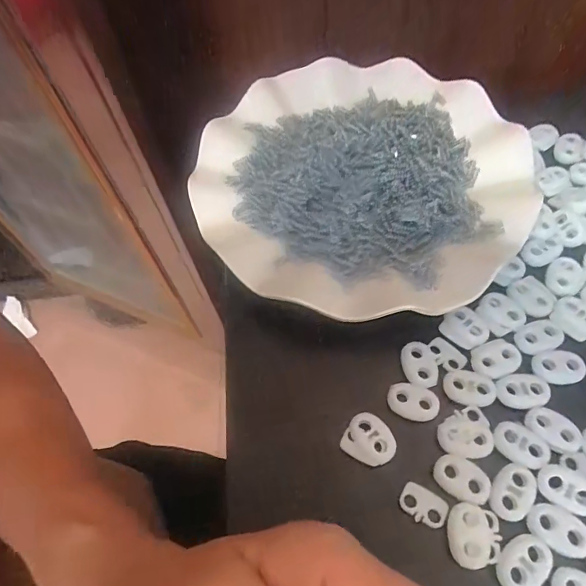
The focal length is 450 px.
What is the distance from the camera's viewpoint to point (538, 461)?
183mm

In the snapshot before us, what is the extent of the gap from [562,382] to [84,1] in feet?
1.10

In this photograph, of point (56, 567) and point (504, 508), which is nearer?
point (56, 567)

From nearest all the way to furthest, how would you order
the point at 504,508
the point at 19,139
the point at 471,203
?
the point at 504,508 → the point at 471,203 → the point at 19,139

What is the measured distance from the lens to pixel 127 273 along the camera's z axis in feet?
2.48

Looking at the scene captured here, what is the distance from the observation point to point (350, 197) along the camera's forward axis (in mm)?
247

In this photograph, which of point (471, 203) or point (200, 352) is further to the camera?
point (200, 352)

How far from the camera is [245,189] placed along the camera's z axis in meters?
0.25

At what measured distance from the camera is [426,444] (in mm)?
196

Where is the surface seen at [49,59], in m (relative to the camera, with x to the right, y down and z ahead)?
(-0.222, -0.212, 0.407)

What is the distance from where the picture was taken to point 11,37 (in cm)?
42.2

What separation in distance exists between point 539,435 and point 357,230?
4.95 inches

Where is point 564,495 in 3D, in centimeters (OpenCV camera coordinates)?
(10.6, 7.9, 17.5)

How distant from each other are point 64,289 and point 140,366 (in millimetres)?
258

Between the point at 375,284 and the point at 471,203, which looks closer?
the point at 375,284

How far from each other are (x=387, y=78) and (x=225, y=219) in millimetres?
164

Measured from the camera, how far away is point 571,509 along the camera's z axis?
173mm

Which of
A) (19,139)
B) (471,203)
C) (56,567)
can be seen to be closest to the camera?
(56,567)

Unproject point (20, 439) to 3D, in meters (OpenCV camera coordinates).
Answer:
(-0.126, 0.067, 0.207)

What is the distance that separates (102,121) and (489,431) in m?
0.45

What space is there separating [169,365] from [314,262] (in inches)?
35.64

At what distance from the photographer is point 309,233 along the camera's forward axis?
0.24 metres

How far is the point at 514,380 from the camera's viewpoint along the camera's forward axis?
0.20 metres
